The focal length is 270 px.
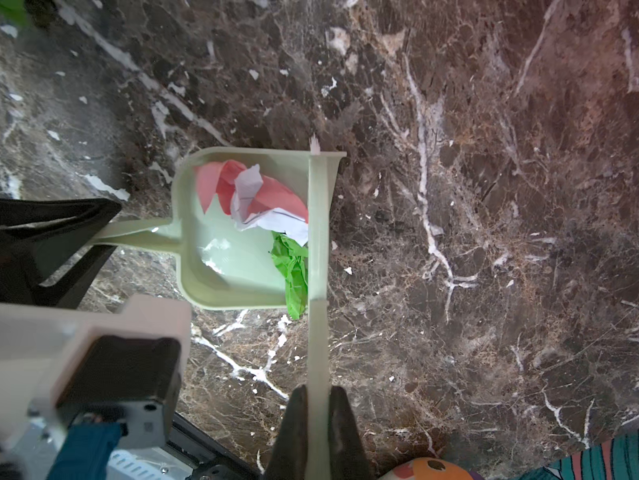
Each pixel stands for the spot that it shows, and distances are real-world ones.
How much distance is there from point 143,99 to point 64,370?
0.166 meters

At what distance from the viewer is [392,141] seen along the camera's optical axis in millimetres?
208

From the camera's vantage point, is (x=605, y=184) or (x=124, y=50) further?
(x=605, y=184)

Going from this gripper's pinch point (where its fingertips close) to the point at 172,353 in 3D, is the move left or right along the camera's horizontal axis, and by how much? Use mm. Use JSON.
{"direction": "left", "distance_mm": 53}

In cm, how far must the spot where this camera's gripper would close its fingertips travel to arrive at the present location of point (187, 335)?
6.0

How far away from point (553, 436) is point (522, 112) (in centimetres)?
43.6

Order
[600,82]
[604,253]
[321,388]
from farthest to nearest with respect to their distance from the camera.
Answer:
[604,253] > [600,82] > [321,388]

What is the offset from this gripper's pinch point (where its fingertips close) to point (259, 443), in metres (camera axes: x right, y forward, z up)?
(-0.075, 0.246, -0.193)

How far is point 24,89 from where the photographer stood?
175 millimetres

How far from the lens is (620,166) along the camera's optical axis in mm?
230

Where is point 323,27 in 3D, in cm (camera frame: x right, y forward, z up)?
(0.2, 17.7, 12.7)

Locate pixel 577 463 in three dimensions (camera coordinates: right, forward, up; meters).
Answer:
(0.435, 0.447, -0.352)

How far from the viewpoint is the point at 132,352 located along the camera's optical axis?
0.315 feet

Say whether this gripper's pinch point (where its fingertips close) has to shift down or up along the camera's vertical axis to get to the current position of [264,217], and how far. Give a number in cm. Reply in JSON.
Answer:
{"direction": "up", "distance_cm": 6.7}

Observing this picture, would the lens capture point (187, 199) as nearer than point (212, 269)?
Yes

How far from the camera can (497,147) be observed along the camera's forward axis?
0.709 ft

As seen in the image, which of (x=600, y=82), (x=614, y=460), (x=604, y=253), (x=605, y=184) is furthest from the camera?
(x=614, y=460)

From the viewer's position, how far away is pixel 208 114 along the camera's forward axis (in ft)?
0.624

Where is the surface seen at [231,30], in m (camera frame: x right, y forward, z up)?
(-0.056, 0.173, 0.123)

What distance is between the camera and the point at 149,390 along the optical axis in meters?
0.089

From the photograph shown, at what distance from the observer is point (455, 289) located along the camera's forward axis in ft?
0.876

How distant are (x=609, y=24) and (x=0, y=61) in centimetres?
39.6

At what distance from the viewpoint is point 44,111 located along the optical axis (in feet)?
0.594

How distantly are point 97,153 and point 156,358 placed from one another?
17.1cm

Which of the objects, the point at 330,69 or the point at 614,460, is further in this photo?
the point at 614,460

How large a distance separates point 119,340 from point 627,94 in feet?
1.150

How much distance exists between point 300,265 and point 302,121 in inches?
3.95
